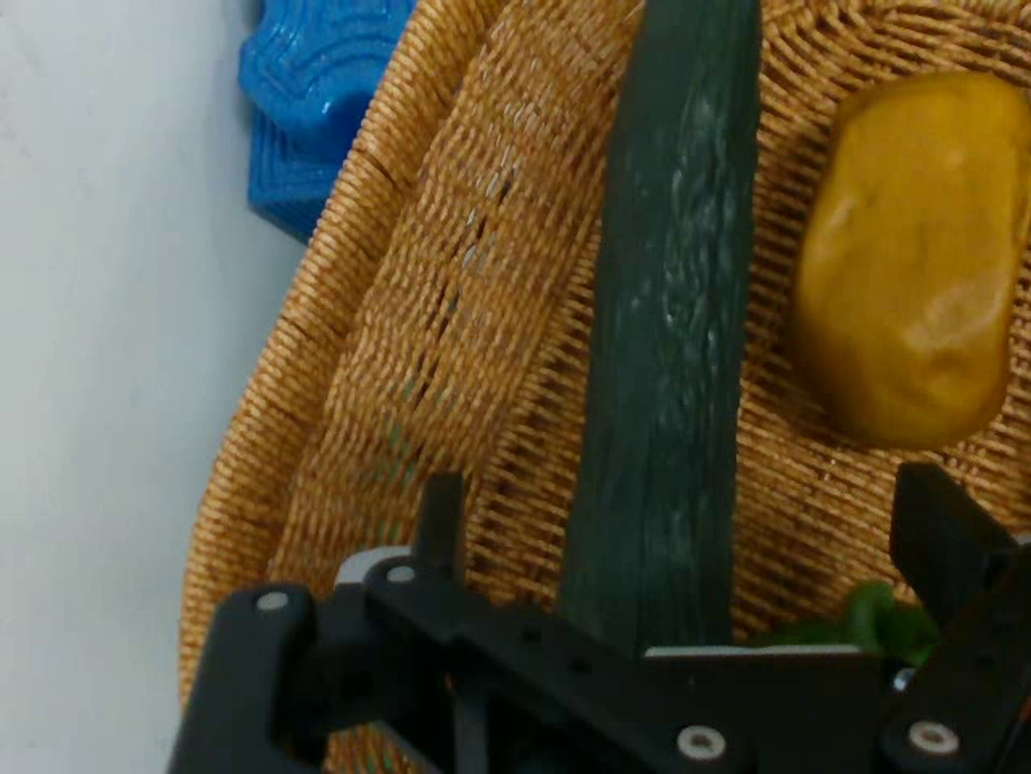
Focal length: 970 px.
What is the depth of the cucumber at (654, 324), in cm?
21.6
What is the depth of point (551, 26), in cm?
27.1
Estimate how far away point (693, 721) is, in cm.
9.8
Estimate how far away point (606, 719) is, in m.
0.099
